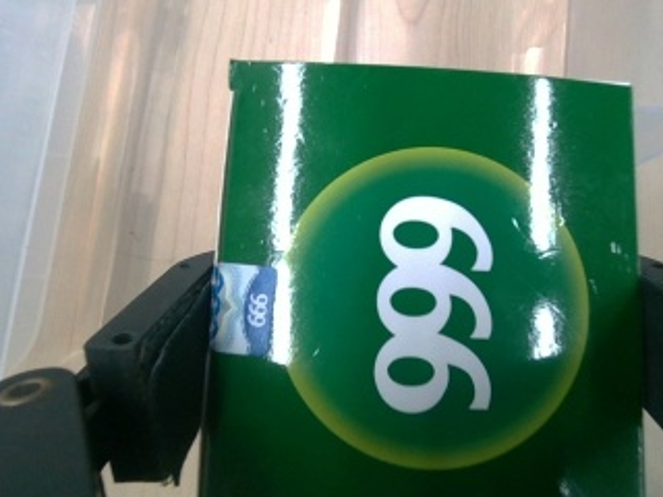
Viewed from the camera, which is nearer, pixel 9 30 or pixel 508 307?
pixel 508 307

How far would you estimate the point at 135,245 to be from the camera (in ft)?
0.64

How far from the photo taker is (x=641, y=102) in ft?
0.56

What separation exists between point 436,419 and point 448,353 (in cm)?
1.1

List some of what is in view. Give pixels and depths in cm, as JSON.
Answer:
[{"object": "green box", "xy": [427, 311], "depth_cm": 7.5}]

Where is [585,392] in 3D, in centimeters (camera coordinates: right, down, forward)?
(4.3, 2.5, 7.3)

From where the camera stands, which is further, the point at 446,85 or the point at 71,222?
the point at 71,222

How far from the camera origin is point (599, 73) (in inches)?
6.91

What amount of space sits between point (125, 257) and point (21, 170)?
0.06m

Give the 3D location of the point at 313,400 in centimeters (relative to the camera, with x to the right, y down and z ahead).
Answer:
(-0.3, 2.6, 7.6)

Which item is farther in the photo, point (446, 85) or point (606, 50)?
point (606, 50)

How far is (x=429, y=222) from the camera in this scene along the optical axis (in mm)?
77

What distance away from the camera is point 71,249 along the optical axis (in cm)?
19.9

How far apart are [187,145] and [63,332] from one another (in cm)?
9.3

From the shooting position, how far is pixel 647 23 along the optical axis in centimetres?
17.5

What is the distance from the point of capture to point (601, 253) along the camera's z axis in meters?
0.07

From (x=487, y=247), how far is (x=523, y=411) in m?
0.03

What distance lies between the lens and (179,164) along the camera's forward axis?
19.6 cm
